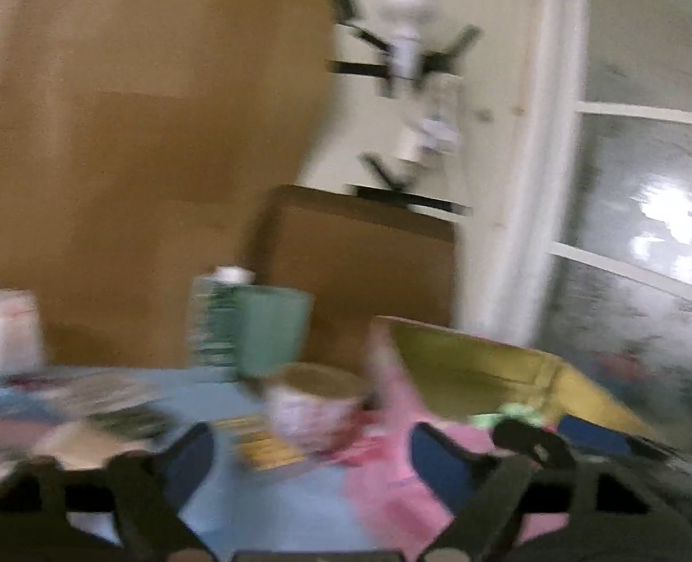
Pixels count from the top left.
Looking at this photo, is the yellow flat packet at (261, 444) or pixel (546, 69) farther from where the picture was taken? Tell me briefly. Pixel (546, 69).
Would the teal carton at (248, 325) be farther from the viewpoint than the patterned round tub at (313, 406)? Yes
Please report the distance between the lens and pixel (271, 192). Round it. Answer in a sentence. Its depth is about 53 centimetres.
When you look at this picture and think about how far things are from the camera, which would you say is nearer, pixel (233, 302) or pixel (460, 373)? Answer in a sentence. Pixel (233, 302) is the nearer one.
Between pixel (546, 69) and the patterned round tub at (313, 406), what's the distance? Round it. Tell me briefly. Around 73 centimetres.
